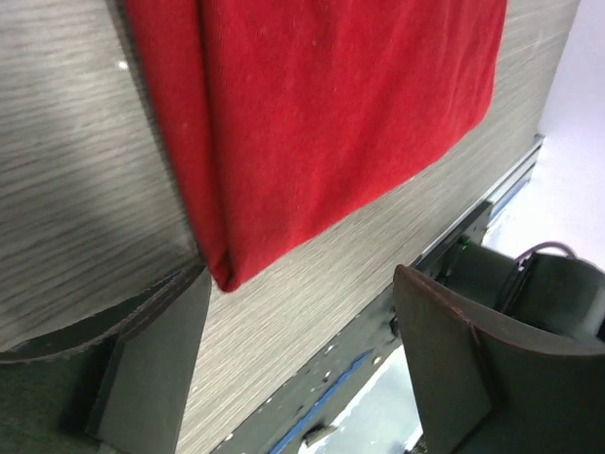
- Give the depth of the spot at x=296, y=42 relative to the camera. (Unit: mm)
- 126mm
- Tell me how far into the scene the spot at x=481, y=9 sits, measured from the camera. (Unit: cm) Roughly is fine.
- 22cm
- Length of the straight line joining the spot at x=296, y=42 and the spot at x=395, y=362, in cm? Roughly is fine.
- 37cm
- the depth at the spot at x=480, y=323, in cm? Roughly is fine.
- 9cm
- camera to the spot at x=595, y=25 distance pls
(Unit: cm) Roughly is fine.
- 47cm
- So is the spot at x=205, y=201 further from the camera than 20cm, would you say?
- nope
